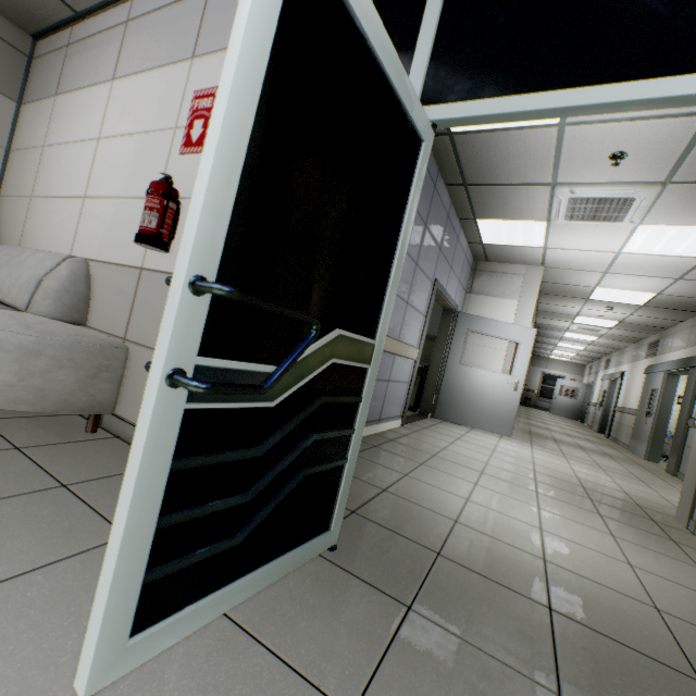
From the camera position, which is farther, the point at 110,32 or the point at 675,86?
the point at 110,32

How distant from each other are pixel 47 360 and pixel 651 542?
14.3 feet

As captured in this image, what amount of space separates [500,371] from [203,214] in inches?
271

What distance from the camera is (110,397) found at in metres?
2.21

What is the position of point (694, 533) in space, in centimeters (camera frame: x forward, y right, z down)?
(313, 312, 167)

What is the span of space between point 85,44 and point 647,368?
40.7 ft

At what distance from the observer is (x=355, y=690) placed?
0.95 meters

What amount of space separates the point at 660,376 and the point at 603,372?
8040 millimetres

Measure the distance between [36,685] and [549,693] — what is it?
4.62 ft

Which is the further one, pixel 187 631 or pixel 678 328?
pixel 678 328

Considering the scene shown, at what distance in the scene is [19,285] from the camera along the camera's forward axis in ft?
8.39

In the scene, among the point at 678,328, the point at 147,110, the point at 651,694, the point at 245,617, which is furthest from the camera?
the point at 678,328

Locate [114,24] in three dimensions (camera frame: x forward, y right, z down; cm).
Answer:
(297, -199, -276)

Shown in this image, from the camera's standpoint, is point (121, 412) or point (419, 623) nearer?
point (419, 623)

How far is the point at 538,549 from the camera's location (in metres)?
2.08

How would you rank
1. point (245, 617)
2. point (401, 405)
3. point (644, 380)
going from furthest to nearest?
point (644, 380) → point (401, 405) → point (245, 617)

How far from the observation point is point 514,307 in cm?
678

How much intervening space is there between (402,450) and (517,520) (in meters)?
1.34

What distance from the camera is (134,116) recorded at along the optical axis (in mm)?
2666

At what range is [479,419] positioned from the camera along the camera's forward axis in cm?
639

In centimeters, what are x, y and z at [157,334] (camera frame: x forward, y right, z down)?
(225, -124, -9)

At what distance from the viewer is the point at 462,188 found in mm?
4551

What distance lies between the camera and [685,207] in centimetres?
384
